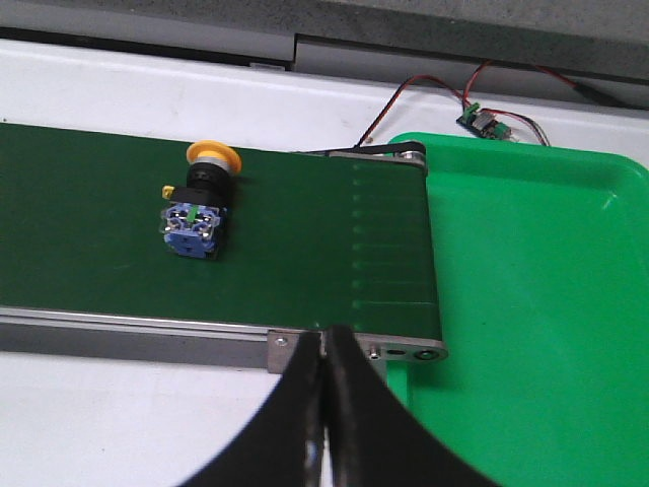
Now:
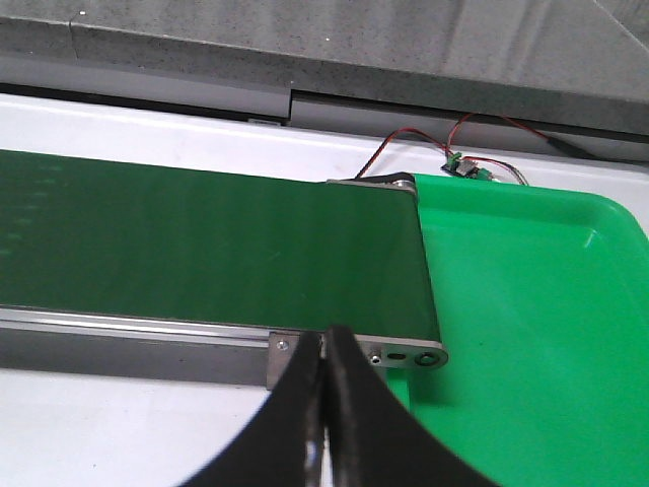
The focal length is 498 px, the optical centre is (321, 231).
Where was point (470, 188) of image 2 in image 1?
[485, 150]
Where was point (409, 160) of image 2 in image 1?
[422, 112]
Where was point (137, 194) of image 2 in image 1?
[131, 173]
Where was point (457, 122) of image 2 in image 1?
[477, 68]
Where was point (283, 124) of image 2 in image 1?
[287, 68]
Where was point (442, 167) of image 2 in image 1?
[457, 120]
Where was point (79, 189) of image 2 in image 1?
[70, 168]
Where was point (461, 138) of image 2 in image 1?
[481, 84]
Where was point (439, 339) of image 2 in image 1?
[440, 335]
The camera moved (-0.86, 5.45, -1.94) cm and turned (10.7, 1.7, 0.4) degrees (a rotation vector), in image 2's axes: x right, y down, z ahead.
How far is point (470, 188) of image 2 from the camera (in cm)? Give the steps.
Same point in image 1: (485, 150)
Lens distortion: small
Corrected for the turn = (485, 150) rotated by (-10.7, -1.7, -0.4) degrees = (467, 243)
Parallax in y = 243 − 188 = 55 px
Pixels from centre = 243 − 231 = 12 px
Depth = (focal length × move down − pixels from centre × move ahead) / parallax = (498 × 5.45 − 12 × (-1.94)) / 55 = (2714.1 − (-23.28)) / 55 = 2737.38 / 55 = 49.8 cm
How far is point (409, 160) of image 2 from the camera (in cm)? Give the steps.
Same point in image 1: (422, 112)
Lens distortion: small
Corrected for the turn = (422, 112) rotated by (-10.7, -1.7, -0.4) degrees = (404, 207)
Parallax in y = 207 − 160 = 47 px
Pixels from centre = 207 − 231 = -24 px
Depth = (focal length × move down − pixels from centre × move ahead) / parallax = (498 × 5.45 − (-24) × (-1.94)) / 47 = (2714.1 − 46.56) / 47 = 2667.54 / 47 = 56.8 cm
